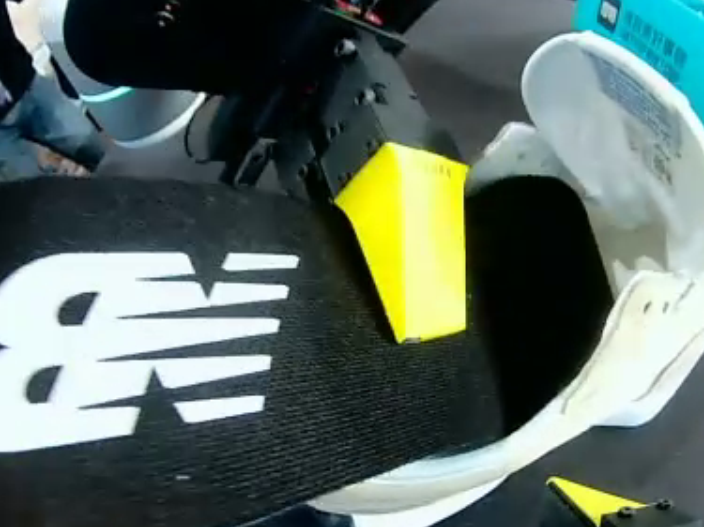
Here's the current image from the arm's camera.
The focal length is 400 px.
In this image, which is closer: the insole at pixel (149, 368) or point (331, 90)? -> The insole at pixel (149, 368)
Let me know whether point (413, 237) is farther from the camera than 200 mm. Reply YES or NO. -> NO
i need the depth for point (331, 319)
I need it in mm. -> 71 mm
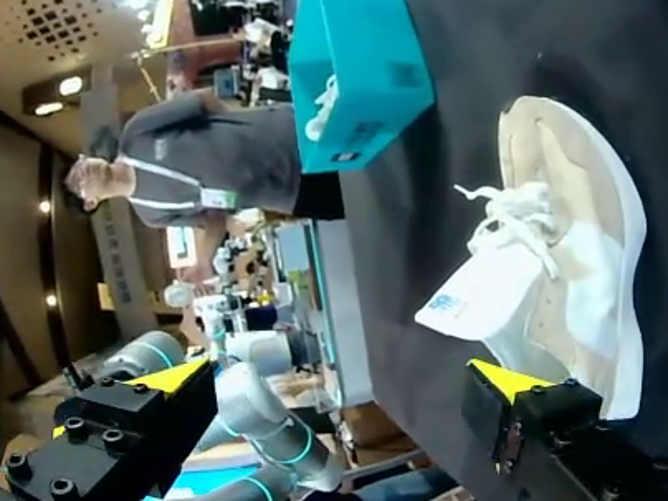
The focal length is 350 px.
In this image, which is closer: point (316, 382) or point (443, 376)? -> Point (443, 376)
Let me know whether point (361, 357) is farther from the camera than 1000 mm. Reply YES or NO. -> YES
i need the depth for point (396, 369)
I need it in mm. -> 778 mm
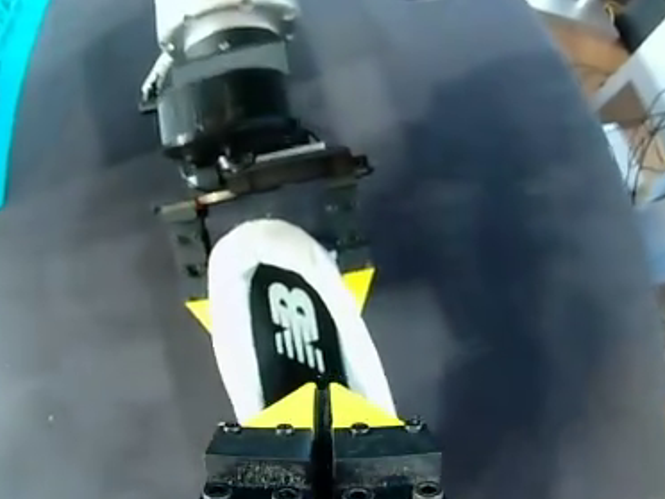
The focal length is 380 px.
Let me know whether the insole at pixel (294, 342) is farther from the camera than 140 mm. Reply YES or NO. -> YES
i need the depth for point (479, 122)
I need it in mm. -> 315 mm
